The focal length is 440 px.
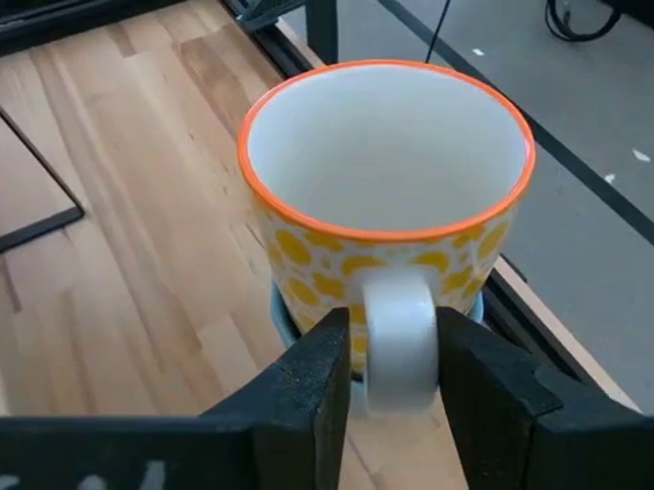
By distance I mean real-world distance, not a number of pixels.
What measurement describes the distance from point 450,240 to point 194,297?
219mm

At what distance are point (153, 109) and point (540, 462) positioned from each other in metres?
0.389

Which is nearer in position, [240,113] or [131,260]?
[131,260]

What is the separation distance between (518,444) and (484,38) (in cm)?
208.6

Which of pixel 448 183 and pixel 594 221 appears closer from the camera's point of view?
pixel 448 183

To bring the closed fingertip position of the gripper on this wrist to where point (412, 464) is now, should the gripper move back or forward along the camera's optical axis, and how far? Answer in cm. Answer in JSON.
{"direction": "forward", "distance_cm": 12.9}

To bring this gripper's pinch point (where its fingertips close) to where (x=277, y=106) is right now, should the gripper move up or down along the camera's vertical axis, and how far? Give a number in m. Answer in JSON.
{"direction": "up", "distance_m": 0.059}

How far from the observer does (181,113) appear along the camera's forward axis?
1.225ft

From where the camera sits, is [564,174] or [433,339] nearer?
[433,339]

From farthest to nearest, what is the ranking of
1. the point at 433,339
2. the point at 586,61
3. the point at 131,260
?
the point at 586,61, the point at 131,260, the point at 433,339

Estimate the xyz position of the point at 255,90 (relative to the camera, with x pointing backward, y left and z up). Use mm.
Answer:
(-388, 61, 134)

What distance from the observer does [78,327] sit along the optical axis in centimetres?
28.0

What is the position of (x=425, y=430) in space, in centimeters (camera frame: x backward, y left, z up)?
(-24.6, -5.6, -10.5)

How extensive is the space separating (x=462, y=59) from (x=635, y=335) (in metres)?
1.205

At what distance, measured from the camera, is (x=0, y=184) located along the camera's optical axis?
1.107 feet

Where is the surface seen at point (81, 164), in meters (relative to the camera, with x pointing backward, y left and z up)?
(-0.346, 0.185, 0.061)

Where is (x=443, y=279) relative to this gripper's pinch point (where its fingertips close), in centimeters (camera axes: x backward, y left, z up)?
(-0.6, -1.2, 1.0)

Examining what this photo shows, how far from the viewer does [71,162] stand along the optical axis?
0.347 m

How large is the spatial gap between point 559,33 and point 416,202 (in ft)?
7.101

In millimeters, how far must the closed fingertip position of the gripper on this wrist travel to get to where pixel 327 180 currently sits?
61

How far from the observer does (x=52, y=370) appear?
0.267 meters

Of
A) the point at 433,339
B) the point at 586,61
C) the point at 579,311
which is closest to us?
the point at 433,339

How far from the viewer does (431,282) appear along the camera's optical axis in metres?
0.113

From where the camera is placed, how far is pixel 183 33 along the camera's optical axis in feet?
1.408

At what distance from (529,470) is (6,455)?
0.200 feet

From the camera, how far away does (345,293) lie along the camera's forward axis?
4.58 inches

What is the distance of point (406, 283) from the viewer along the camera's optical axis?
0.105m
